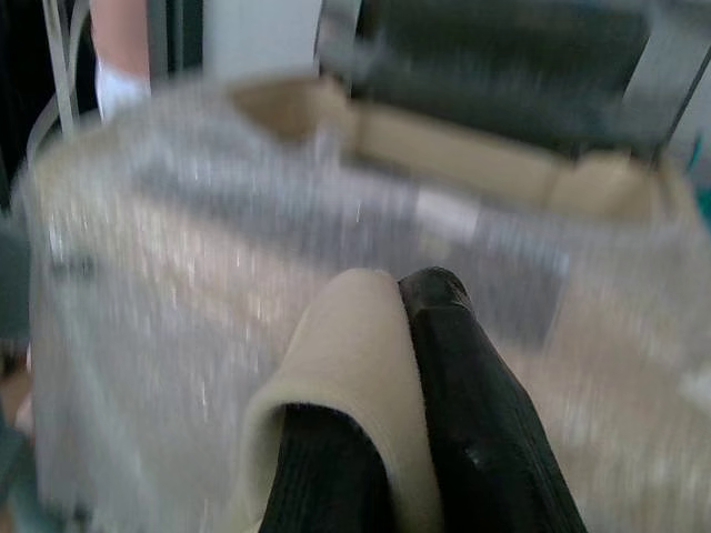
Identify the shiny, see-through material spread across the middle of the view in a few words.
Clear plastic wrapping
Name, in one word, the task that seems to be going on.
Packing
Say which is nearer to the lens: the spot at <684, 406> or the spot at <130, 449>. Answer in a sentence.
I'd say the spot at <684, 406>.
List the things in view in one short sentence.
There are two dark gripper fingers, one with a cream covering, clear plastic wrapping, a tan cardboard-like box, a dark object behind it and some pale cables.
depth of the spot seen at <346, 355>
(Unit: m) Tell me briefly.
Estimated at 0.060 m.
